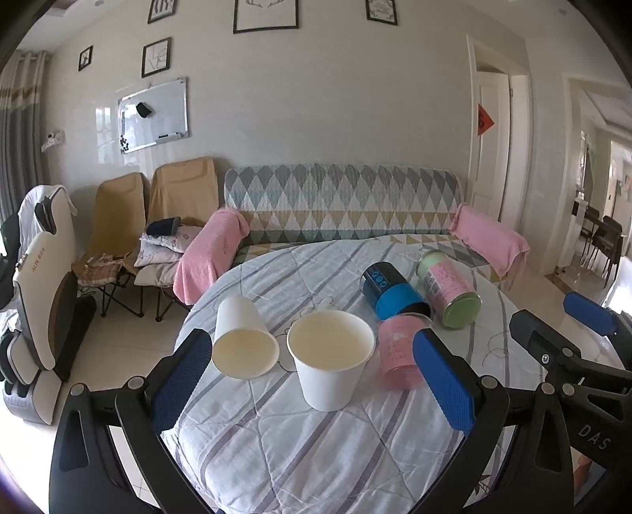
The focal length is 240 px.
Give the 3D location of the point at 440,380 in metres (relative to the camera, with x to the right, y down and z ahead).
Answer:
(0.049, 0.046, 0.075)

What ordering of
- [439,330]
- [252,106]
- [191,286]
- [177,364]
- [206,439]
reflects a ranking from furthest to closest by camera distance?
1. [252,106]
2. [191,286]
3. [439,330]
4. [206,439]
5. [177,364]

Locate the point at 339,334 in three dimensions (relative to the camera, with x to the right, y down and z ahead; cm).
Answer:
(2.4, 6.1, 19.5)

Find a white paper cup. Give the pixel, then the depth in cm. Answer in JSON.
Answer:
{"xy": [331, 358], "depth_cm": 17.1}

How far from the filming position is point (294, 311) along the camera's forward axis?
0.341 meters

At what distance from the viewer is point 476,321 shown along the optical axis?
298 mm

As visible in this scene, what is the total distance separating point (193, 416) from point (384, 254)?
0.440 metres

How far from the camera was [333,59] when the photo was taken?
112.8 cm

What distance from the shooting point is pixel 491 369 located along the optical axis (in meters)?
0.218

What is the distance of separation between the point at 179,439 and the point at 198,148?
155.3 centimetres

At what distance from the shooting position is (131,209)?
1301 millimetres

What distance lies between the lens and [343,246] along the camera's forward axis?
52.6 centimetres

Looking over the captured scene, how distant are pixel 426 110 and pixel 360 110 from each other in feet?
1.638

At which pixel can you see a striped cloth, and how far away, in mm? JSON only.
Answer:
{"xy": [316, 443], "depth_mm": 172}

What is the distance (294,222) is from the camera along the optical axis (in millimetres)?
1350

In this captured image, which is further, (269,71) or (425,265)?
(269,71)

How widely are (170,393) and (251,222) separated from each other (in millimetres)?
1311

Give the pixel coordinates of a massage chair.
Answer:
(40, 285)

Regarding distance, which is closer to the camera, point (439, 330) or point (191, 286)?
point (439, 330)

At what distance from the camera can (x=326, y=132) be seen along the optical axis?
1354 millimetres
